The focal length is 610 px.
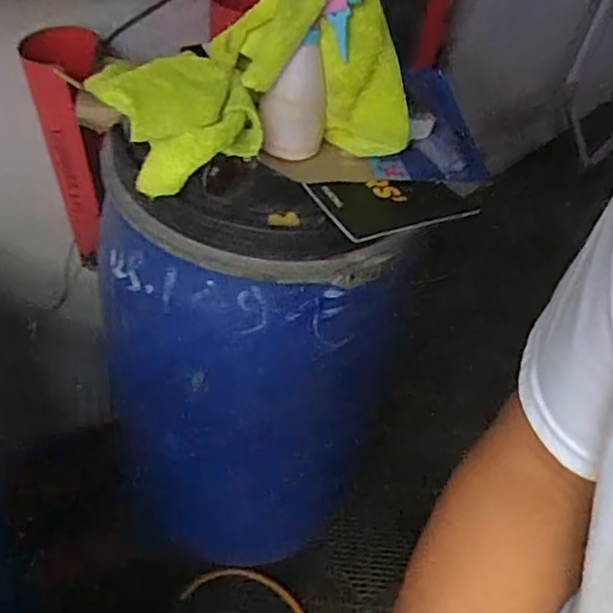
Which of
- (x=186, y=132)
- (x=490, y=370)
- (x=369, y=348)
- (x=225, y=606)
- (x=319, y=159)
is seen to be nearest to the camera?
(x=186, y=132)

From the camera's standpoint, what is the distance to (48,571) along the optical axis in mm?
1213

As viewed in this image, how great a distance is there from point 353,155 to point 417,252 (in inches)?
5.61

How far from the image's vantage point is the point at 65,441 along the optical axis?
3.831 feet

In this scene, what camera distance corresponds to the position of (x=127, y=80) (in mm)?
606

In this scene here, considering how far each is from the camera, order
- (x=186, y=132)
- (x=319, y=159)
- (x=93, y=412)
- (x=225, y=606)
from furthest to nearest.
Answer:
1. (x=225, y=606)
2. (x=93, y=412)
3. (x=319, y=159)
4. (x=186, y=132)

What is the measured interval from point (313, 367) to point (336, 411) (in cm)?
12.0

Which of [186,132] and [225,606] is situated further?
[225,606]

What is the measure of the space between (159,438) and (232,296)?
35.0 cm

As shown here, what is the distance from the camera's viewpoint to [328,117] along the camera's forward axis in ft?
2.352

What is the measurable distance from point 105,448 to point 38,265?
38.0 cm

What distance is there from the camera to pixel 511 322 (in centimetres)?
88.0

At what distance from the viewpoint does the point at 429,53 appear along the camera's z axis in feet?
4.187

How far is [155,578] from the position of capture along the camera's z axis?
1292 mm

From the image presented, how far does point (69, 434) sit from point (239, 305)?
64.0 centimetres

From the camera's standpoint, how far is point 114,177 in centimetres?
73.7

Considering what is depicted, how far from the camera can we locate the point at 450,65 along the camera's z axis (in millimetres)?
1392

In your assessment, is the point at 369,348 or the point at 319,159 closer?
the point at 319,159

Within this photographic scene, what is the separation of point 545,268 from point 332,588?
891 millimetres

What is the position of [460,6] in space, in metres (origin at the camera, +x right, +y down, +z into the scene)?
(0.336, -0.654, 1.324)

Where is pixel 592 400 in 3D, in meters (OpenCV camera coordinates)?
(0.142, 0.047, 0.307)

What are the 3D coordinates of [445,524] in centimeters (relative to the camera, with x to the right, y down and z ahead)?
(8.4, 13.1, 37.4)
